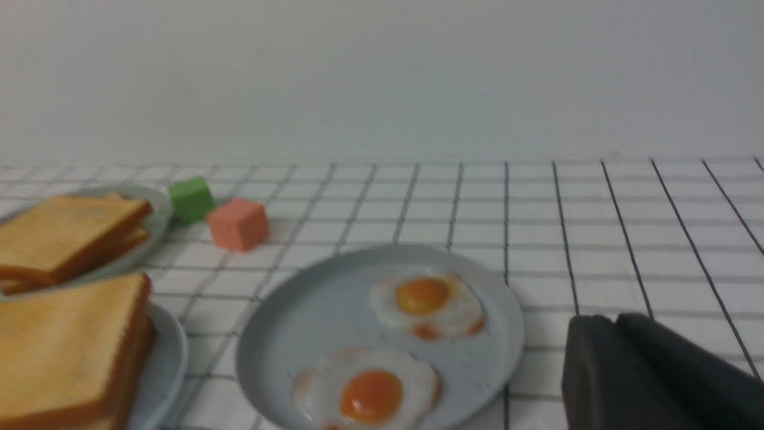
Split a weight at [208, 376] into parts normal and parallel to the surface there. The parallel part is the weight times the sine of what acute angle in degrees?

Approx. 0°

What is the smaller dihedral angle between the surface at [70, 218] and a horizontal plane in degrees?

Approx. 1°

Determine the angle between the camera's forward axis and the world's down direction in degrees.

Approx. 59°

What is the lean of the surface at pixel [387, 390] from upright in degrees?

Approx. 73°

